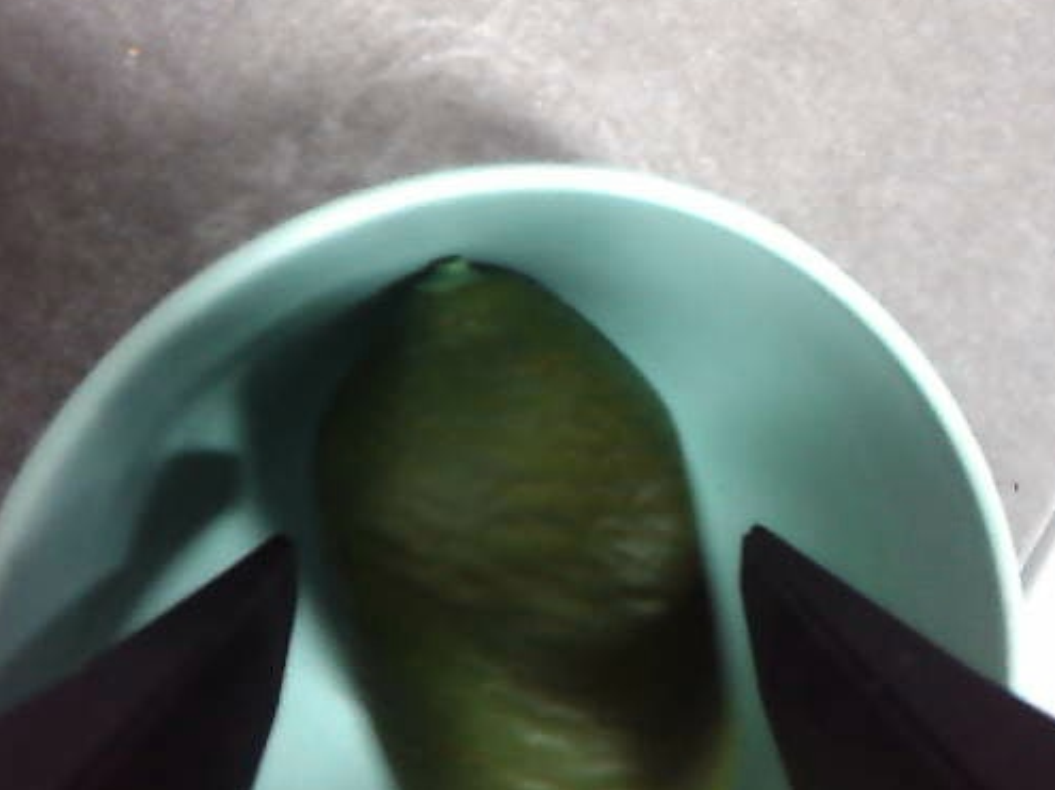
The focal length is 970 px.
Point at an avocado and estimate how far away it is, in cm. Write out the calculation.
Position in the image: (514, 554)
Opposite edges: (337, 594), (694, 523)
Span in pixels = sqrt((694 - 337)**2 + (594 - 523)**2) = 364 px
Physical span ~ 4.5 cm
Depth = focal length * physical span / span in pixels = 970 * 4.5 / 364 = 12.0 cm
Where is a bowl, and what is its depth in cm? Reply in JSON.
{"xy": [821, 431], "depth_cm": 13.7}
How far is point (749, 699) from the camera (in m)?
0.15
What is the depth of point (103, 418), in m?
0.10
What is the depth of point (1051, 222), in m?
0.20
